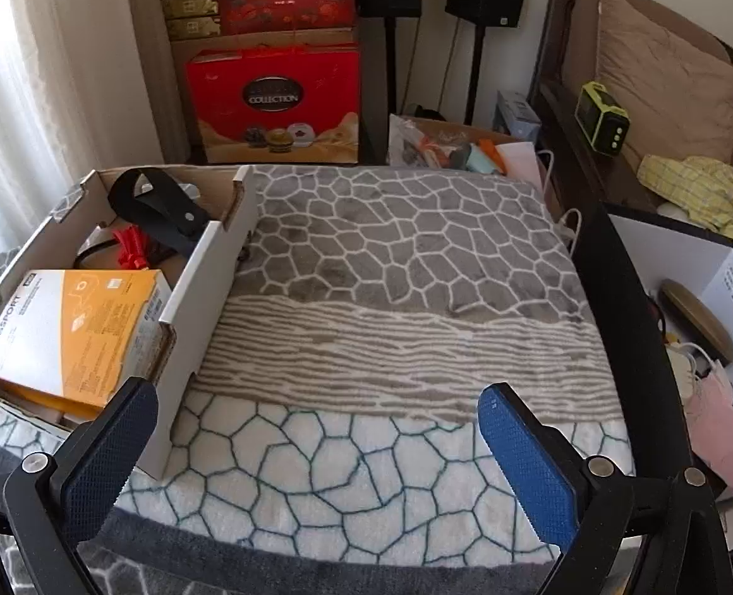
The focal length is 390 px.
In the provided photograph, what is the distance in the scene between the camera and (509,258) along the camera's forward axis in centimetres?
34.4

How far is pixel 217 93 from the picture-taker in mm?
623

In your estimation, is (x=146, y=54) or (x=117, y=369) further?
(x=146, y=54)

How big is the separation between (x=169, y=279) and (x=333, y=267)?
0.464 ft

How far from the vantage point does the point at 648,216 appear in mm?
372

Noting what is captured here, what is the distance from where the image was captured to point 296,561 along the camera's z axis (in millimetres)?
175

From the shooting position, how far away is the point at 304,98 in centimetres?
64.9

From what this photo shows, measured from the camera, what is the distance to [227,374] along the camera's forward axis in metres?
0.25

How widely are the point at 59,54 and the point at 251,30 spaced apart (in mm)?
417

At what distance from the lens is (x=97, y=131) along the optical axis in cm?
43.9

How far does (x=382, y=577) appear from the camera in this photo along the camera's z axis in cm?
17.1

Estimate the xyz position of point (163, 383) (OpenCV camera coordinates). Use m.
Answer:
(-0.114, 0.051, 0.196)

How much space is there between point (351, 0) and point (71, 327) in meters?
0.72

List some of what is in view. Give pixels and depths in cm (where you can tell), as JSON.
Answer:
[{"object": "bare blanket", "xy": [392, 292], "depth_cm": 31.0}, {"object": "green clock", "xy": [606, 127], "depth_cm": 51.9}, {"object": "white bin", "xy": [720, 292]}, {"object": "box", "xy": [202, 304], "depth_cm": 24.4}]

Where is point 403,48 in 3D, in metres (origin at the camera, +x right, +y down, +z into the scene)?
(0.107, -0.601, 0.807)

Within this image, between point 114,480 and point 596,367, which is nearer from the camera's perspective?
point 114,480

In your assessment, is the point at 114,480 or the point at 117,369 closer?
the point at 114,480

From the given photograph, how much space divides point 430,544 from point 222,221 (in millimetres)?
264
